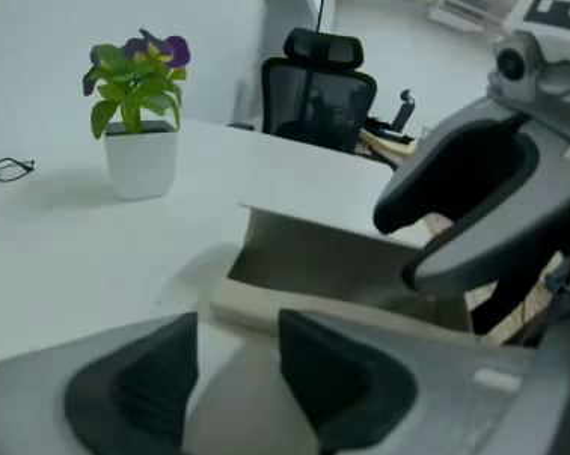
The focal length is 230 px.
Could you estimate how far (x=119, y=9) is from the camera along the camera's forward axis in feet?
0.818

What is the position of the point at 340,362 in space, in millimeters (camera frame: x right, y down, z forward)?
(22, 49, 80)

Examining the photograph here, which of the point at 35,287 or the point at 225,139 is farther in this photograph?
the point at 225,139

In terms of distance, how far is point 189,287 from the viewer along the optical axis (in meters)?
0.130

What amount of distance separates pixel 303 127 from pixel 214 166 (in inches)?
30.71

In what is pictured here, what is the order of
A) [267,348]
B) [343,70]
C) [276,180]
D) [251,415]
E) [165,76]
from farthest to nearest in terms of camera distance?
[343,70]
[276,180]
[165,76]
[267,348]
[251,415]

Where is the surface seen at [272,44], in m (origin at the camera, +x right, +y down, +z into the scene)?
(-0.023, -1.076, 1.109)

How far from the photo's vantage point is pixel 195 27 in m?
0.484

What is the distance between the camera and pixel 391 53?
3.251 metres

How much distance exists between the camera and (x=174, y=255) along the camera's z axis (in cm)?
14.6

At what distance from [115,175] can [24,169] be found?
173 mm

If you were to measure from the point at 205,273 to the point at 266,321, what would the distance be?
0.174 ft

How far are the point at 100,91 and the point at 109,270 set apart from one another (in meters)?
0.156

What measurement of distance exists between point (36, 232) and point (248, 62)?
1106 millimetres

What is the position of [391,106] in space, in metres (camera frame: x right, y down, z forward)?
(1.952, -2.053, 3.662)

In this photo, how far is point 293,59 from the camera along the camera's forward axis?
0.835 meters

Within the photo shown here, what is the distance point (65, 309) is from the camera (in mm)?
87

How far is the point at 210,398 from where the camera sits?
0.085 meters

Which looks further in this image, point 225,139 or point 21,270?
point 225,139

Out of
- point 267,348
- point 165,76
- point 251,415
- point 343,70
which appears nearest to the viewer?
point 251,415

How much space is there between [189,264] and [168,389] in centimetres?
8.2

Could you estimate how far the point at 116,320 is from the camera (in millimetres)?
96

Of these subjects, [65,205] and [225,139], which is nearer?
[65,205]
